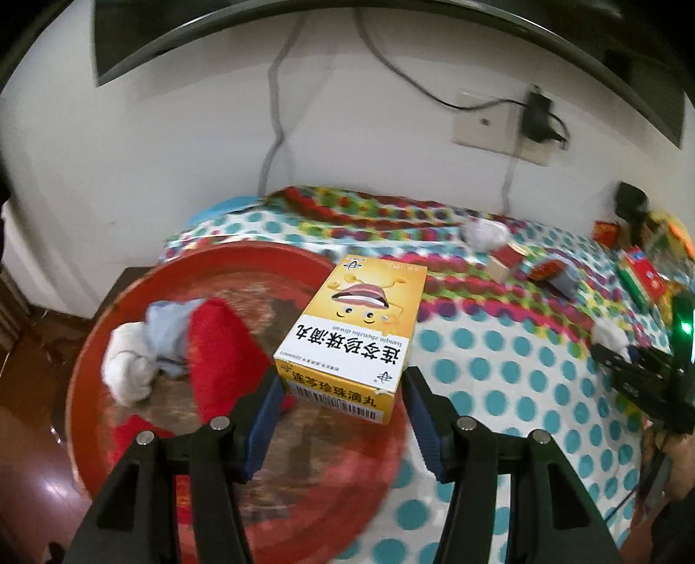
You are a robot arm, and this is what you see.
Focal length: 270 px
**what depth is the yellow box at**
10.2 cm

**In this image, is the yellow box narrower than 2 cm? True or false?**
false

